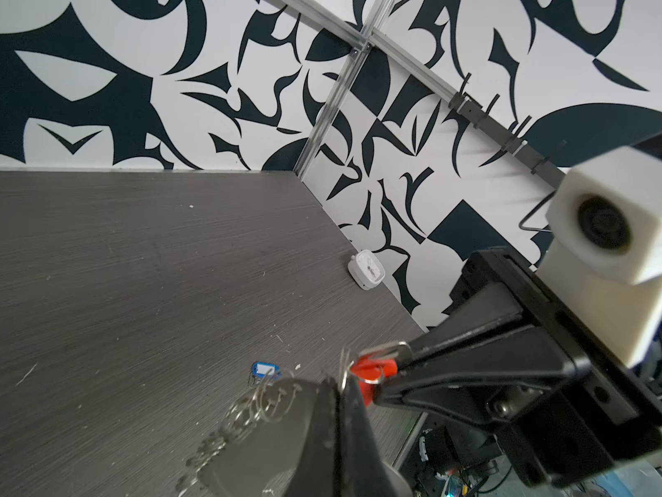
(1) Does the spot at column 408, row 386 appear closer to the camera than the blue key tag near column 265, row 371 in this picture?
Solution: yes
